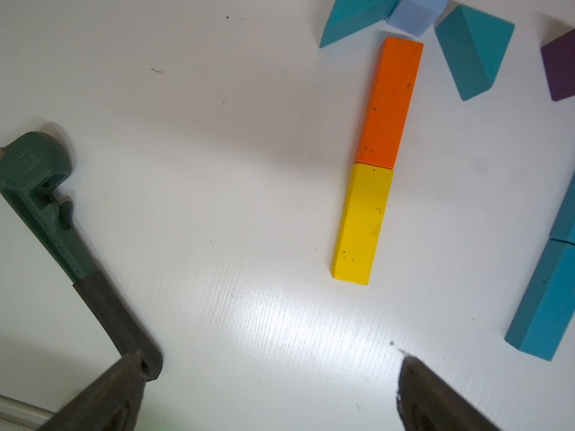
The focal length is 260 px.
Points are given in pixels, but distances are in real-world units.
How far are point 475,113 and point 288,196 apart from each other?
0.164 m

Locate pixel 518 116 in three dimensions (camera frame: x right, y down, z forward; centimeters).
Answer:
(18.5, -7.4, 22.7)

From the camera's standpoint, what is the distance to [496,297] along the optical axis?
0.239 meters

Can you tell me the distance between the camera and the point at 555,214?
0.235 m

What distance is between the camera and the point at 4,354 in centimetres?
23.3

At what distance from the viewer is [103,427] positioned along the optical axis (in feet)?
0.231

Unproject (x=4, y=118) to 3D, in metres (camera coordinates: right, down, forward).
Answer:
(-0.250, -0.080, 0.215)

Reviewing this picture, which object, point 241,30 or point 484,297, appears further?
point 484,297

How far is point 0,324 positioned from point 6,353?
0.090 feet

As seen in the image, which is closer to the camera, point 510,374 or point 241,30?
point 241,30

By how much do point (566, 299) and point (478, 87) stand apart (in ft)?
0.575

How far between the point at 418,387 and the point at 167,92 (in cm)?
24.5

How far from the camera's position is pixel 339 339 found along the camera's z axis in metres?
0.239

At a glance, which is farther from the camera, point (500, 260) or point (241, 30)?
point (500, 260)

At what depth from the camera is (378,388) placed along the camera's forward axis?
0.799 ft

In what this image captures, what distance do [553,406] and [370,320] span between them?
0.181 metres

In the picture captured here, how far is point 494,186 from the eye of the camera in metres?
0.231

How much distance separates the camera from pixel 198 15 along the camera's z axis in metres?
0.213

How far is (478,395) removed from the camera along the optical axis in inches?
9.70

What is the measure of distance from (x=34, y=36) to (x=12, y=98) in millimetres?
53

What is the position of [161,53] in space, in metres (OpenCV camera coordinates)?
(-0.106, -0.126, 0.215)
